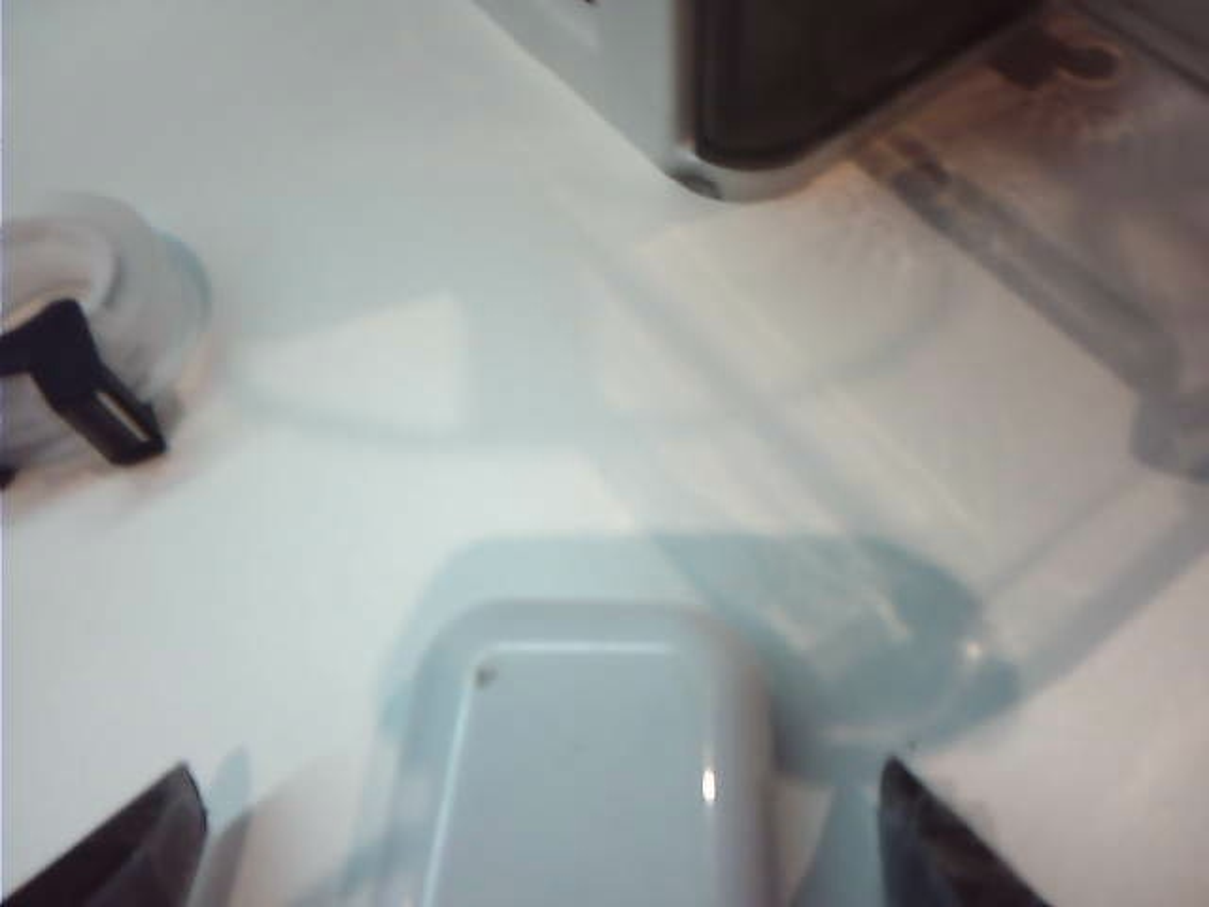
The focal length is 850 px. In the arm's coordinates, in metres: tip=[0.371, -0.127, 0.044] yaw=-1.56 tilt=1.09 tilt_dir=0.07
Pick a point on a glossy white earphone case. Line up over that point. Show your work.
Glossy white earphone case: at (584, 754)
Going straight down, the gripper lands at: (536, 799)
Gap right in the picture ≈ 0.006 m
Gap up in the picture ≈ 0.003 m
Picture right, in the arm's axes = (cos(yaw), sin(yaw)) = (cos(-1.56), sin(-1.56)) = (0.011, -1.000)
Picture up, in the arm's axes = (-sin(yaw), cos(yaw)) = (1.000, 0.011)
Move = gap right × picture right + gap up × picture up = 0.006 × (0.011, -1.000) + 0.003 × (1.000, 0.011) = (0.003, -0.006) m
Target = tip + move = (0.371, -0.127) + (0.003, -0.006) = (0.374, -0.133) m
Length of the move = √(0.003² + (-0.006)²) = 0.007 m
Already lined up (within 0.02 m)? 0.007 < 0.02, so yes
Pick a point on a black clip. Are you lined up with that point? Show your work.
Black clip: at (76, 341)
Going straight down, the gripper lands at: (536, 799)
Gap right in the picture ≈ -0.071 m
Gap up in the picture ≈ 0.061 m
Picture right, in the arm's axes = (cos(yaw), sin(yaw)) = (cos(-1.56), sin(-1.56)) = (0.011, -1.000)
Picture up, in the arm's axes = (-sin(yaw), cos(yaw)) = (1.000, 0.011)
Move = gap right × picture right + gap up × picture up = -0.071 × (0.011, -1.000) + 0.061 × (1.000, 0.011) = (0.060, 0.072) m
Target = tip + move = (0.371, -0.127) + (0.060, 0.072) = (0.431, -0.055) m
Length of the move = √(0.060² + 0.072²) = 0.094 m
Lined up (within 0.02 m)? 0.094 ≥ 0.02, so no
